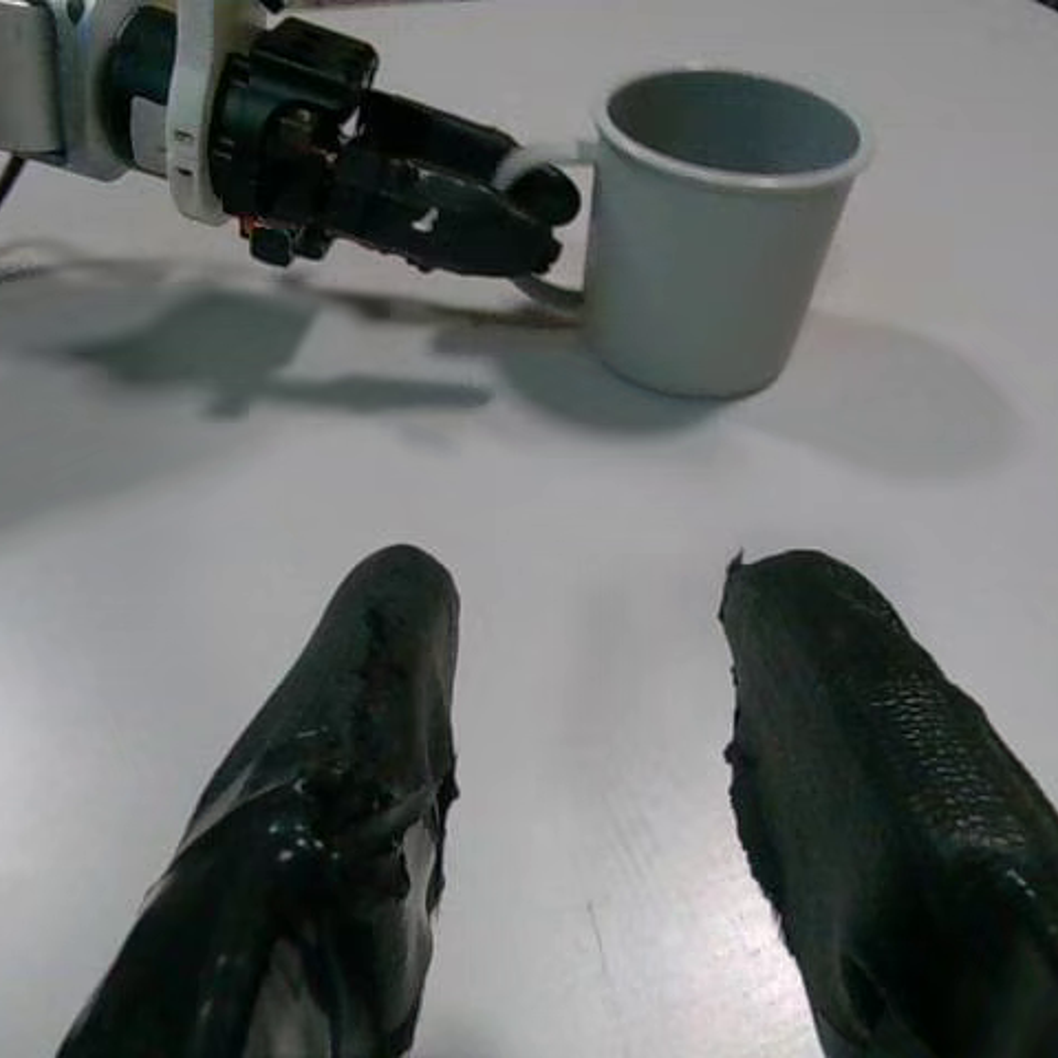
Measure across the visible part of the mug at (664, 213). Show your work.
Actual size ≈ 10.3 cm
Edges: (512, 152), (817, 274)
Size in the image = √((817 - 512)² + (274 - 152)²) = 328 px
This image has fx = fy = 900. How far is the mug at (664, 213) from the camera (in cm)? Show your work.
Depth = focal length × actual size / size in the image = 900 × 10.3 / 328 = 28.3 cm
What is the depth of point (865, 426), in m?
0.300
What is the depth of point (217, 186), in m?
0.256
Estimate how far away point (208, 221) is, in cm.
26.5
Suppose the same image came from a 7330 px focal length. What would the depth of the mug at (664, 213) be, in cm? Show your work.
Depth = focal length × actual size / size in the image = 7330 × 10.3 / 328 = 230.2 cm
